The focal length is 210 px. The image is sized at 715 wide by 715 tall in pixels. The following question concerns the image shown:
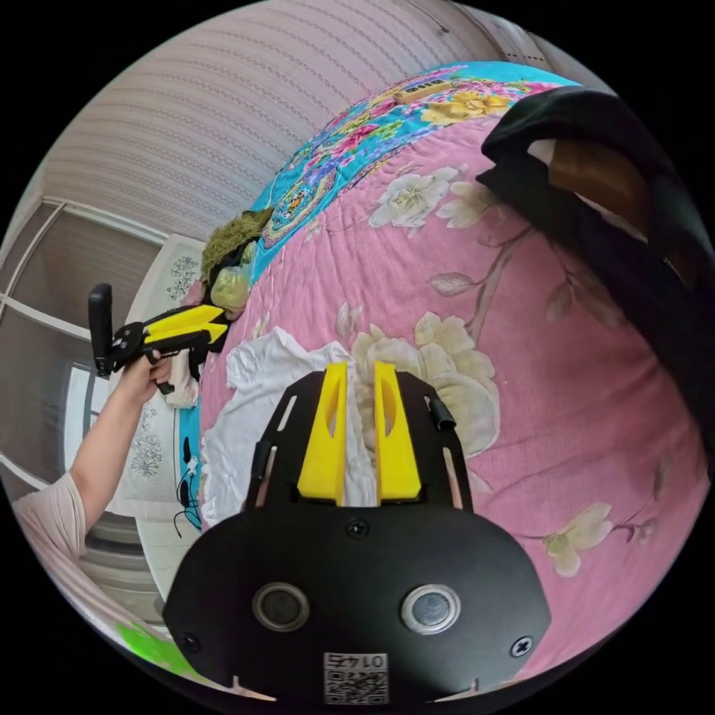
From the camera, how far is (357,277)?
0.243 m

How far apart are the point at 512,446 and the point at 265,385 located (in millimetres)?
355

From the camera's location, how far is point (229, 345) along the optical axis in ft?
1.745

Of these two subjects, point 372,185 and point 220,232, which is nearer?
point 372,185

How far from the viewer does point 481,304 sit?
147mm

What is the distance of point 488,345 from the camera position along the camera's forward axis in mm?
139

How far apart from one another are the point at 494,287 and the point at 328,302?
0.200 m

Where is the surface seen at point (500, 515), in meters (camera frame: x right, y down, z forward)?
(0.103, 0.108, 0.102)

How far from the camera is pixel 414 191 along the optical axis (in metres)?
0.208

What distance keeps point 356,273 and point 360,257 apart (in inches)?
0.91

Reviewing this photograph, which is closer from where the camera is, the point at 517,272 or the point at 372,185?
the point at 517,272

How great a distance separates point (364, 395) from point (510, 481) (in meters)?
0.153

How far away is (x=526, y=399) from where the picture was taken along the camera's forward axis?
11.4 centimetres

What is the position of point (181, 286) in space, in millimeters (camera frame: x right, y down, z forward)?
(-1234, -543, 1107)

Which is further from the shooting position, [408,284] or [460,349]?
[408,284]

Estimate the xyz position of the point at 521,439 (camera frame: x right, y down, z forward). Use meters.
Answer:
(0.114, 0.052, 0.111)

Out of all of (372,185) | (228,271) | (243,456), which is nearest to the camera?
(372,185)

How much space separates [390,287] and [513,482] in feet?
0.671

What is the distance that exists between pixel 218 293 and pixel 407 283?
0.492 meters

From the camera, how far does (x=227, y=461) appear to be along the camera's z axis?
39.2cm

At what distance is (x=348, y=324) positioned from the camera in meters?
0.242

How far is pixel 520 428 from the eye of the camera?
113 millimetres

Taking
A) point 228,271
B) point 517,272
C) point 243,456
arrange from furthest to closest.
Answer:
point 228,271
point 243,456
point 517,272
